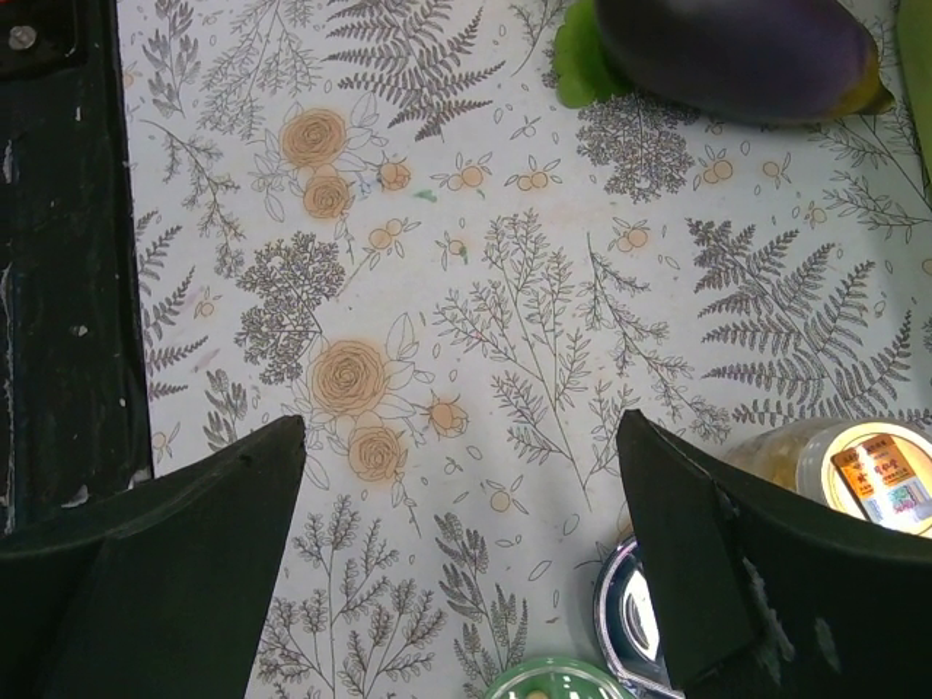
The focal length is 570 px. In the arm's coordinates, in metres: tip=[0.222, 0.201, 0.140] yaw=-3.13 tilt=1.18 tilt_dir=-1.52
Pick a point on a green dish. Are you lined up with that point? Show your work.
Green dish: at (564, 677)
Going straight down, the gripper lands at: (490, 476)
Gap right in the image ≈ 0.030 m
Gap up in the image ≈ -0.082 m
Image right, in the arm's axes = (cos(yaw), sin(yaw)) = (cos(-3.13), sin(-3.13)) = (-1.000, -0.012)
Image up, in the arm's axes = (-sin(yaw), cos(yaw)) = (0.012, -1.000)
Move = gap right × image right + gap up × image up = 0.030 × (-1.000, -0.012) + (-0.082) × (0.012, -1.000) = (-0.031, 0.082) m
Target = tip + move = (0.222, 0.201) + (-0.031, 0.082) = (0.191, 0.283) m
Distance to move = √((-0.031)² + 0.082²) = 0.088 m
Lined up (within 0.02 m)? 0.088 ≥ 0.02, so no
